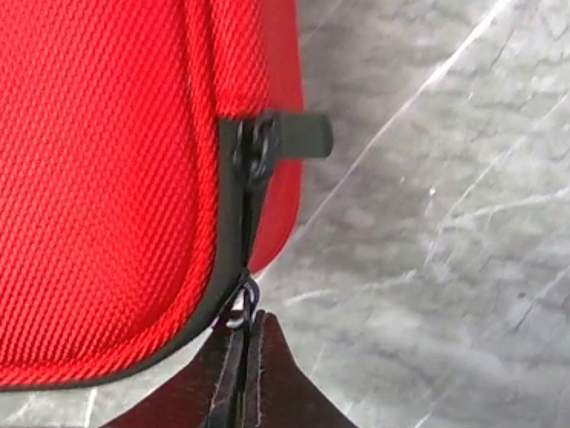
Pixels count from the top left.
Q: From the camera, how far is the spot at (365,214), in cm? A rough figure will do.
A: approximately 20 centimetres
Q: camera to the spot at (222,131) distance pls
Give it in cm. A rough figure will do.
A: approximately 12 centimetres
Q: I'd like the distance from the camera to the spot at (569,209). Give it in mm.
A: approximately 196 millimetres
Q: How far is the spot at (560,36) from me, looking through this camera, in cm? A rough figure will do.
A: approximately 19 centimetres
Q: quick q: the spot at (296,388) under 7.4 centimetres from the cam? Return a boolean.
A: false
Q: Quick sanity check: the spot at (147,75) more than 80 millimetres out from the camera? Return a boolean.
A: true
